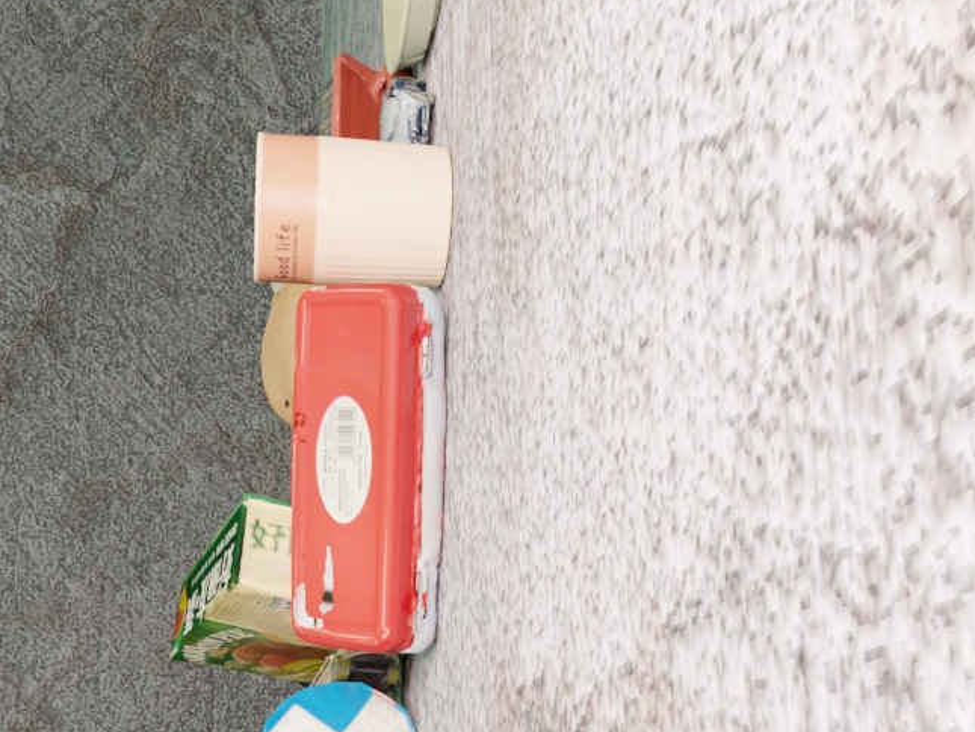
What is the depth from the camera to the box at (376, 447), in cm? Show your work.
Opposite edges: (367, 284), (367, 652)
Actual span across the view ≈ 20.3 cm
Span in pixels = 652 − 284 = 368 px
Focal length ≈ 1390 px
Distance = focal length × actual span / span in pixels = 1390 × 20.3 / 368 = 76.7 cm
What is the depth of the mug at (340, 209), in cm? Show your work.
Opposite edges: (254, 209), (451, 209)
Actual span across the view ≈ 11.2 cm
Span in pixels = 451 − 254 = 197 px
Distance = focal length × actual span / span in pixels = 1390 × 11.2 / 197 = 79.0 cm
